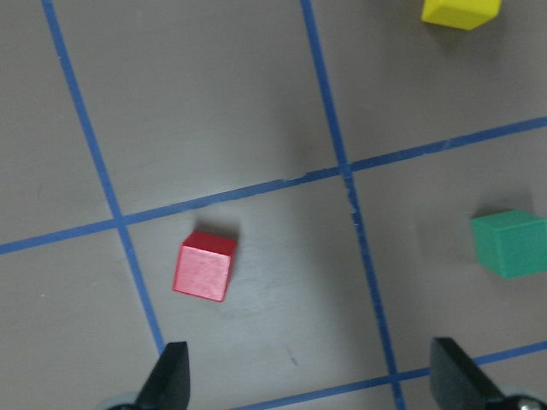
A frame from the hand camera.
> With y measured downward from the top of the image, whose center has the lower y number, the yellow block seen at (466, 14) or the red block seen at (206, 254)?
the yellow block
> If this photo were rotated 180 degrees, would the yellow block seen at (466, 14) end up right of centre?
no
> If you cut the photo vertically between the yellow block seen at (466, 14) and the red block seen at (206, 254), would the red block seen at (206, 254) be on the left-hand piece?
yes
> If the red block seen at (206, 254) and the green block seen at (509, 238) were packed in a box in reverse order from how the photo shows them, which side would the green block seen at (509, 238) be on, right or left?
left
